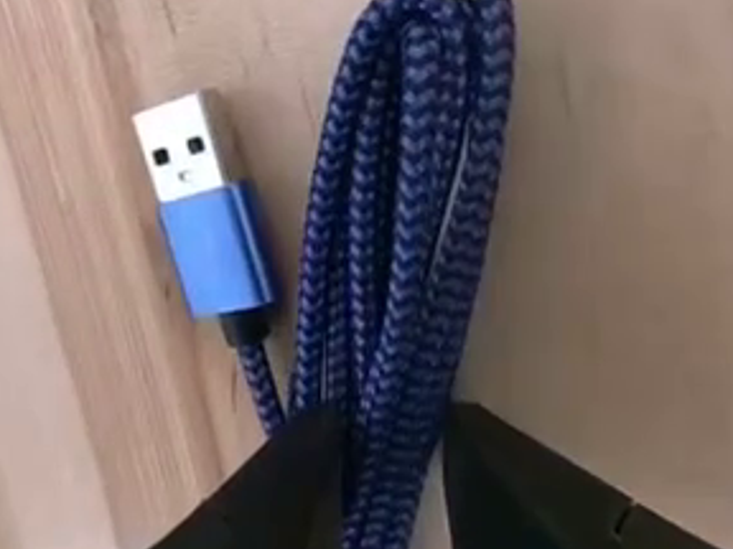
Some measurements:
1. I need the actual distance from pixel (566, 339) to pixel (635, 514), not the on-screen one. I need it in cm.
Estimated: 2 cm.
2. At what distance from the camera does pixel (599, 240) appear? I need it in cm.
Its depth is about 8 cm.
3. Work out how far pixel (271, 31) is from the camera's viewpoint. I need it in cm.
That's 9 cm.
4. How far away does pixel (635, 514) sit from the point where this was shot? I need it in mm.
Maybe 72 mm.
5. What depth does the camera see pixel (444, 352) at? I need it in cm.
It's 9 cm away.
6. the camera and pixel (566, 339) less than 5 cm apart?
no
